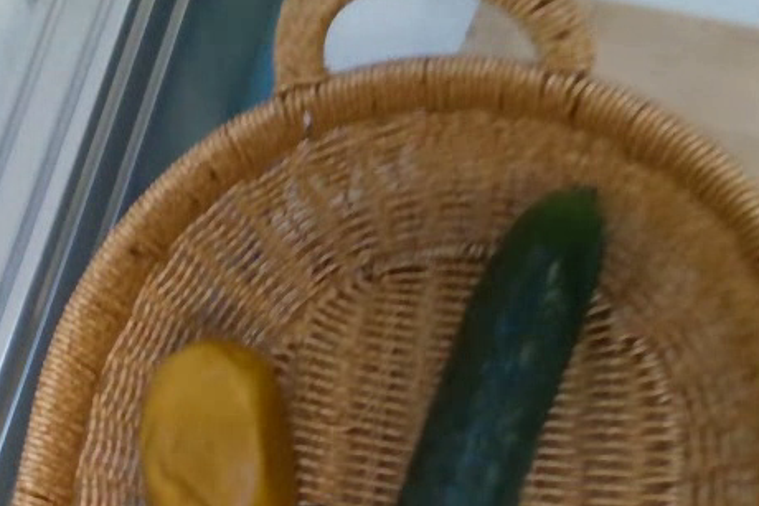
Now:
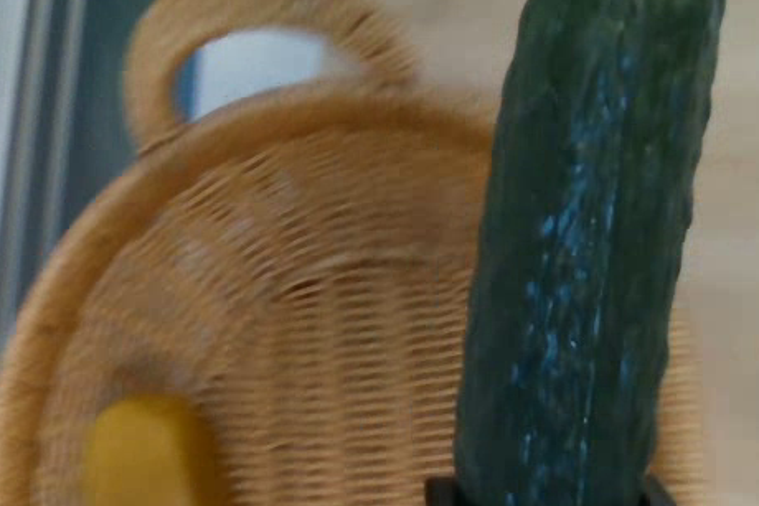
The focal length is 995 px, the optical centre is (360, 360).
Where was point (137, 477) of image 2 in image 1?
[206, 426]
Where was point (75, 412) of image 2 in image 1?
[143, 350]
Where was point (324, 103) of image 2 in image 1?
[485, 79]
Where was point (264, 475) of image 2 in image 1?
[329, 456]
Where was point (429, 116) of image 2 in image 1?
[595, 113]
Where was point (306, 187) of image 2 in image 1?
[433, 166]
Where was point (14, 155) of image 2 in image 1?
[108, 87]
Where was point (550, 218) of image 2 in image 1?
moved
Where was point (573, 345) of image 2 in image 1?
moved
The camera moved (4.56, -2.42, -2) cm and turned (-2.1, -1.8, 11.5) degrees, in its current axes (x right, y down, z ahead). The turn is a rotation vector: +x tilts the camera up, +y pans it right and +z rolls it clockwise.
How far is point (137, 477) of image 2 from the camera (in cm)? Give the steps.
Match in image 1: (206, 426)
Lens distortion: small
With the camera's turn undone = (206, 426) rotated by (2.1, 1.8, -11.5) degrees = (250, 416)
Disparity in x = 250 - 137 = 113 px
Pixels from centre = 250 - 360 = -110 px
Depth = (focal length * move right - pixels from centre * move ahead) / disparity = (995 * 4.56 - (-110) * (-2)) / 113 = (4537.2 - 220) / 113 = 4317.2 / 113 = 38.2 cm
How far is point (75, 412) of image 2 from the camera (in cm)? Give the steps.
Match in image 1: (143, 350)
Lens distortion: small
With the camera's turn undone = (143, 350) rotated by (2.1, 1.8, -11.5) degrees = (174, 354)
Disparity in x = 174 - 75 = 99 px
Pixels from centre = 174 - 360 = -186 px
Depth = (focal length * move right - pixels from centre * move ahead) / disparity = (995 * 4.56 - (-186) * (-2)) / 99 = (4537.2 - 372) / 99 = 4165.2 / 99 = 42.1 cm
